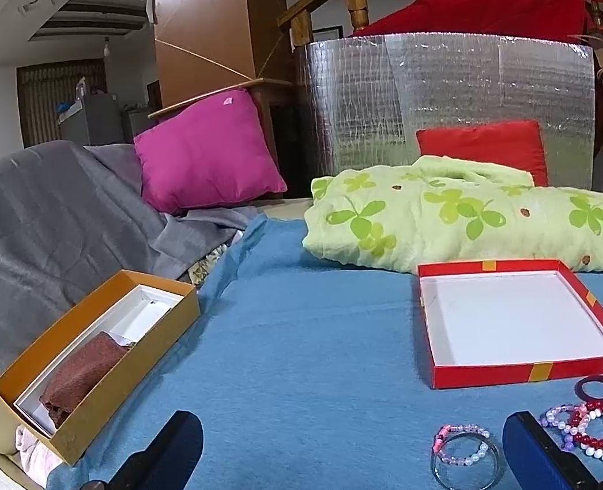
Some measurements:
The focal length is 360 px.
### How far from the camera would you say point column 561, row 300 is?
16.9 in

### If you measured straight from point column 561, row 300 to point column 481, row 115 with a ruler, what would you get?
31.5 in

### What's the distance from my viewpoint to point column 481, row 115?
39.7 in

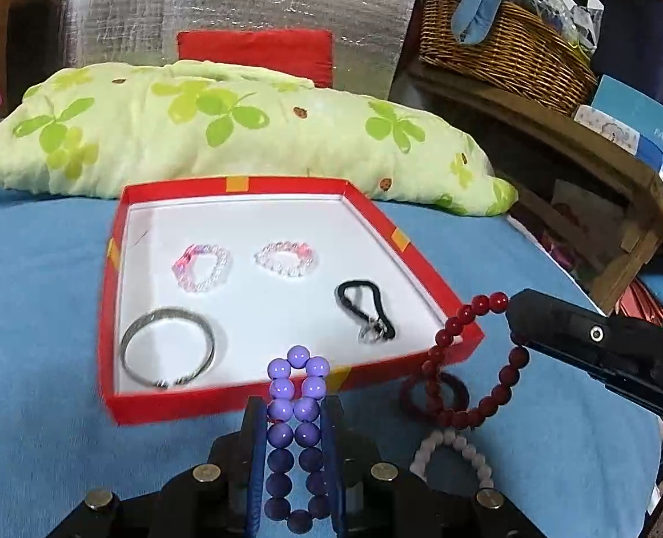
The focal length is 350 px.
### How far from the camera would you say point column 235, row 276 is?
10.8 in

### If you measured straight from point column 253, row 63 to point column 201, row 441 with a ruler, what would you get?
34.7 in

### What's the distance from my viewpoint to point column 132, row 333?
8.0 in

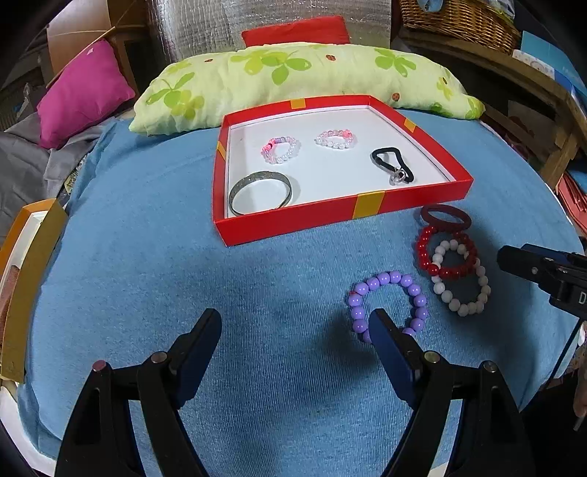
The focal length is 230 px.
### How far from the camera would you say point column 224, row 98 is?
12.3 in

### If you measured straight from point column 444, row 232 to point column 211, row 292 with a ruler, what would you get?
8.3 in

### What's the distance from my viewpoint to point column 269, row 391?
4.9 in

